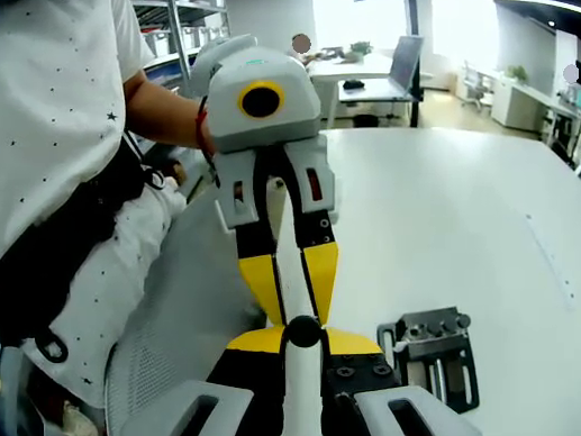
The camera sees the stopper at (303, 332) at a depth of 0.12 m.
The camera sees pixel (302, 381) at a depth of 0.26 m.
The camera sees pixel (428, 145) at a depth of 0.64 m.
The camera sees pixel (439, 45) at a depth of 2.79 m.
